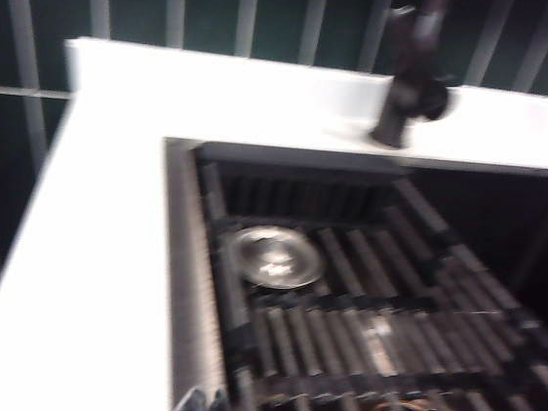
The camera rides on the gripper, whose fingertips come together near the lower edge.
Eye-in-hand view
Operator: how far the round metal strainer lid at pixel (274,257) from gripper fingers
Answer in cm.
Robot: 28.6
